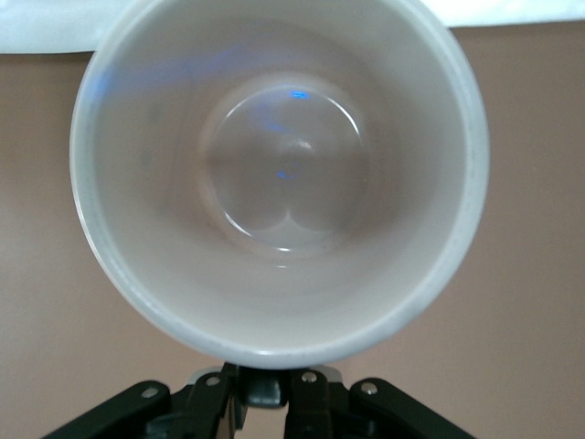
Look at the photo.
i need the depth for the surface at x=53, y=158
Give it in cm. 30.5 cm.
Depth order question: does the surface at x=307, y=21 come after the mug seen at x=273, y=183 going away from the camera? No.
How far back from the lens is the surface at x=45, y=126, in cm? 30.2 cm.
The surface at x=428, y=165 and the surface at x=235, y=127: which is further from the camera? The surface at x=235, y=127.
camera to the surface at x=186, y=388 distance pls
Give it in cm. 12.1 cm.
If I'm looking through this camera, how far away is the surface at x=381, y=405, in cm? 10.1 cm.
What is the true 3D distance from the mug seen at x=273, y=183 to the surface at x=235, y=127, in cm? 2.9 cm.
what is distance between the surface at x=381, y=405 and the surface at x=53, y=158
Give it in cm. 32.9 cm.
